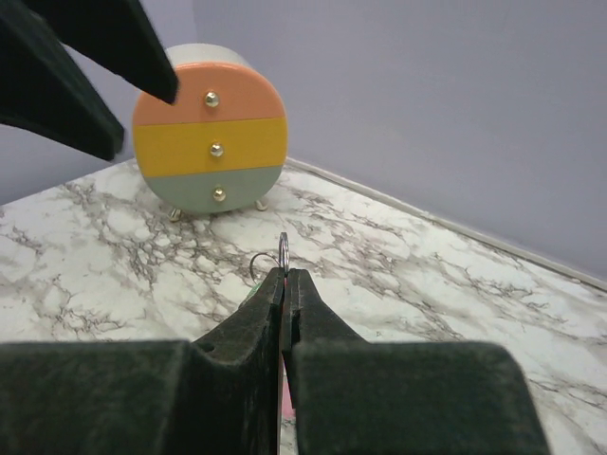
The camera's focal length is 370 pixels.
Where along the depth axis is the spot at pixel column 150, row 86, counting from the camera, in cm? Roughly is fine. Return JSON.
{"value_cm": 15}

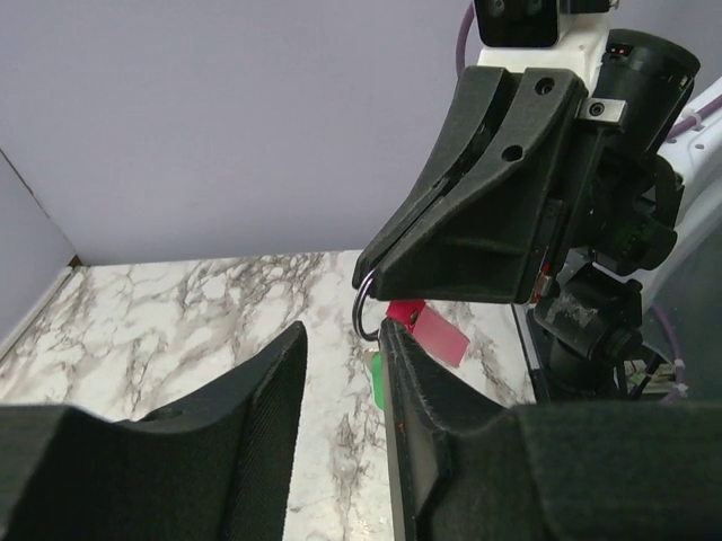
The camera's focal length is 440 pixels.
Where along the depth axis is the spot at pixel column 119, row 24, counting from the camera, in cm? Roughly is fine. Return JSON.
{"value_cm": 56}

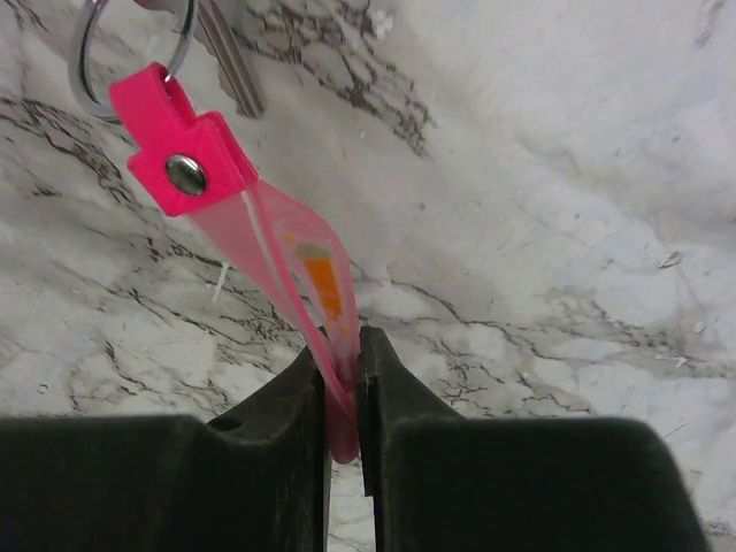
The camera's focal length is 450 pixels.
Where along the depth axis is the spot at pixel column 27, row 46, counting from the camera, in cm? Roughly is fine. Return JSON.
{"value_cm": 11}

